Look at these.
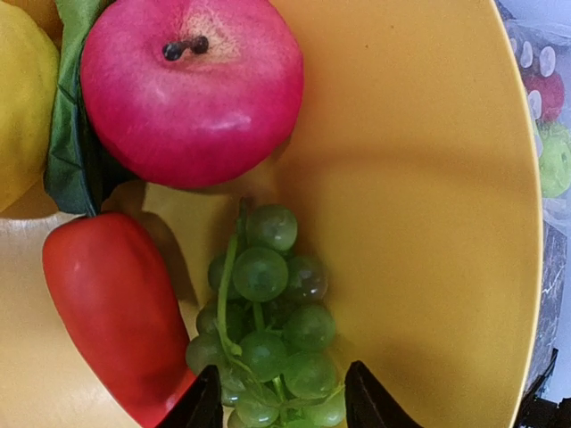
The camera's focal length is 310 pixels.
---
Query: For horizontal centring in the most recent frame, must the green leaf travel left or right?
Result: right
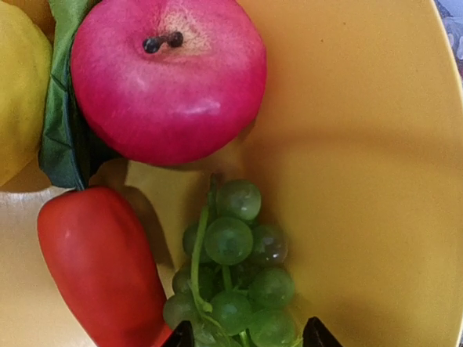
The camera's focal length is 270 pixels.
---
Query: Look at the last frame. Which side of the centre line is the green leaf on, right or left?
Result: left
